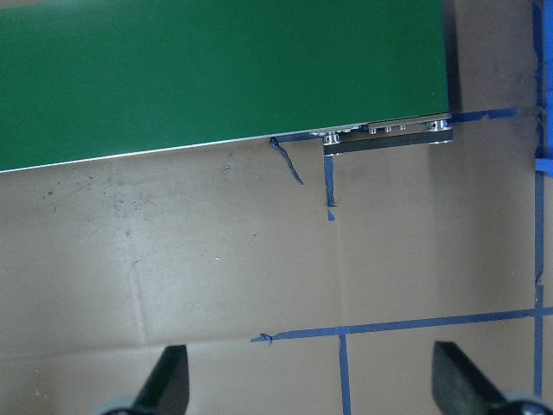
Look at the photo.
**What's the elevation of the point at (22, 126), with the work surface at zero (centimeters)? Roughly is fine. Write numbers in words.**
seven centimetres

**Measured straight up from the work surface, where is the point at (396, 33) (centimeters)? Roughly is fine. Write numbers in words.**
seven centimetres

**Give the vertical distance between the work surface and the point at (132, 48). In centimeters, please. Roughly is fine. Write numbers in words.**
seven centimetres

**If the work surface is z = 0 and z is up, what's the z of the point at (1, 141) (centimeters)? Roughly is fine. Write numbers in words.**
seven centimetres

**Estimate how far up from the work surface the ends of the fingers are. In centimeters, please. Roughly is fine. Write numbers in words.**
thirty-two centimetres

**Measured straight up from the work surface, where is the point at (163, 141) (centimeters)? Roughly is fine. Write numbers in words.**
seven centimetres

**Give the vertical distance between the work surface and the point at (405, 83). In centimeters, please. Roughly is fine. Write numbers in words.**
seven centimetres

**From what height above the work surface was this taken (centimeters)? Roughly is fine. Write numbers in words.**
forty-seven centimetres

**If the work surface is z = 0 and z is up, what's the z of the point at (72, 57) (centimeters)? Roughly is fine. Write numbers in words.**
seven centimetres

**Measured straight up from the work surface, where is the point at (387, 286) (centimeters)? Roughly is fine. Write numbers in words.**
zero centimetres

